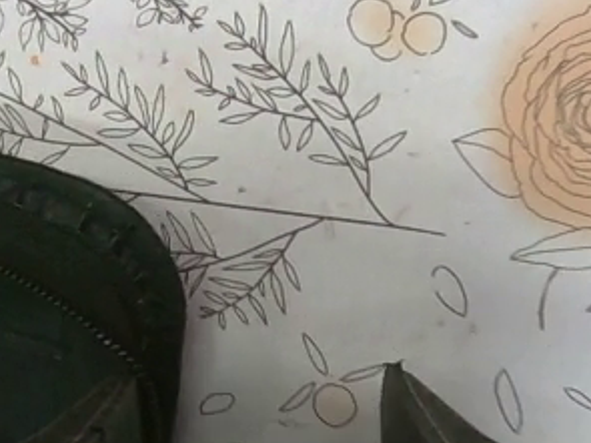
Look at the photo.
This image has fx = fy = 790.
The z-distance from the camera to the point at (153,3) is 6.5 inches.
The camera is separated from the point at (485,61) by 6.0 inches.
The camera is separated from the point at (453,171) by 6.1 inches.
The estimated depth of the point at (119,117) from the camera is 6.6 inches.
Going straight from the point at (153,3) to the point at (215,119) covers 1.1 inches.
